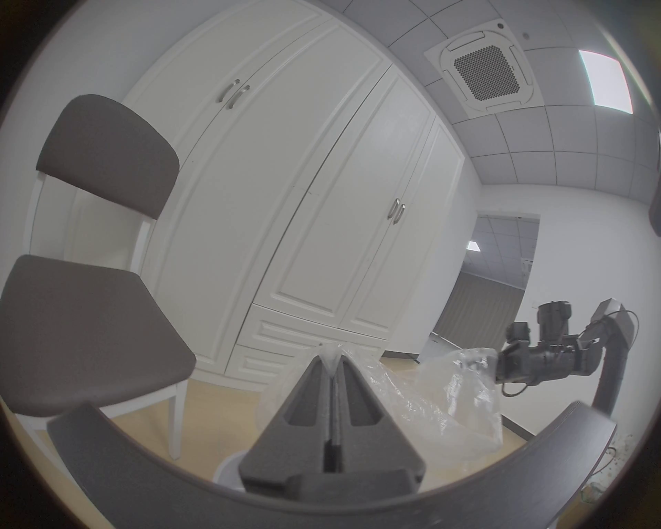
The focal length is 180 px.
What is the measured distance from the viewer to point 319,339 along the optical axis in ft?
2.47

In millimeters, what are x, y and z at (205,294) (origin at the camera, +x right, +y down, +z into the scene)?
(-423, 98, 522)

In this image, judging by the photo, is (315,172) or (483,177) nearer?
(315,172)

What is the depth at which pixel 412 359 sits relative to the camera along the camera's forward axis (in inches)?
86.76

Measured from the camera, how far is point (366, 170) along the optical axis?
669mm

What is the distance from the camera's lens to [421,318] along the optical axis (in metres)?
2.06

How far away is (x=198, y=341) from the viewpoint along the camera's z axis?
0.54 metres

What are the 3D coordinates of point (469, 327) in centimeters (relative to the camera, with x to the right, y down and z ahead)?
(486.6, 218.6, 509.5)

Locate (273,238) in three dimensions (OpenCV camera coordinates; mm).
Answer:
(-192, -90, 584)

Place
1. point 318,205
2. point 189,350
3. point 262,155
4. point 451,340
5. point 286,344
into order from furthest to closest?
point 451,340
point 286,344
point 318,205
point 262,155
point 189,350

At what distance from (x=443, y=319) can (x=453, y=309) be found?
1.757ft

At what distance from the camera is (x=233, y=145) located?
0.45 meters

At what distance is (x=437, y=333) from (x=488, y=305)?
2119mm

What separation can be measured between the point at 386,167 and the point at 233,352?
99.9 centimetres

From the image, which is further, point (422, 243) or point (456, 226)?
point (456, 226)

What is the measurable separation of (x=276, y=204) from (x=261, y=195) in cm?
5.9

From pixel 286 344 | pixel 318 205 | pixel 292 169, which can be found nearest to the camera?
pixel 292 169

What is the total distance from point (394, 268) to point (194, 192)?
87.8cm

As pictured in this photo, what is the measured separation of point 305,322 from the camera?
707 millimetres

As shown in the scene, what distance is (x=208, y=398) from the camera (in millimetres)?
518

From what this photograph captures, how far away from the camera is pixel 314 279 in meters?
0.69

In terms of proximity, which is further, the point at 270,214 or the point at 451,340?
the point at 451,340

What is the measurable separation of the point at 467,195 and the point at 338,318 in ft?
8.23
